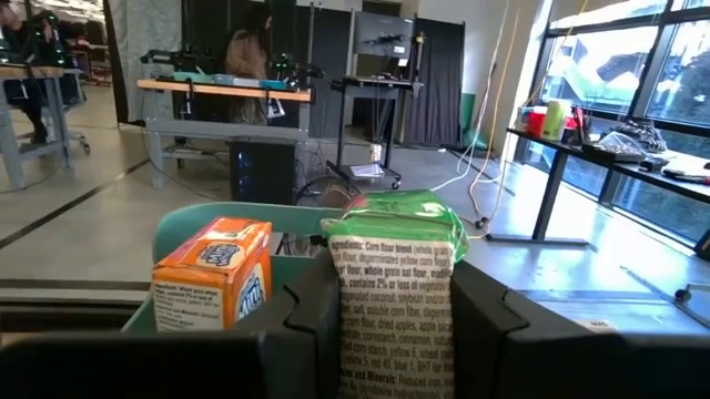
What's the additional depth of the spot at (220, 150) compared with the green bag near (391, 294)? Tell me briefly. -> 2.99 m more distance.
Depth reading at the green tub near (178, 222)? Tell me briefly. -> Close to 0.25 m.
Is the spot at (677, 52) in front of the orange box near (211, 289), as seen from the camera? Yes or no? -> no
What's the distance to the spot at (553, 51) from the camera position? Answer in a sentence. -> It's roughly 4.29 m from the lens.
